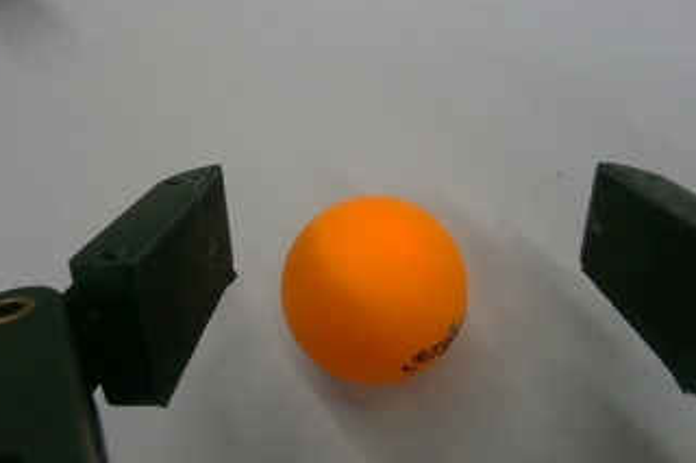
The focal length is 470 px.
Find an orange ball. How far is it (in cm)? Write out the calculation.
Location: (375, 272)
Edges: (308, 223), (441, 356)
Span in pixels = √((441 − 308)² + (356 − 223)²) = 188 px
Physical span ≈ 3.7 cm
Distance from the camera = focal length × physical span / span in pixels = 470 × 3.7 / 188 = 9.2 cm
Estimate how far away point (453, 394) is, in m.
0.11
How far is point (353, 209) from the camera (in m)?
0.10
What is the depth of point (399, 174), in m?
0.14
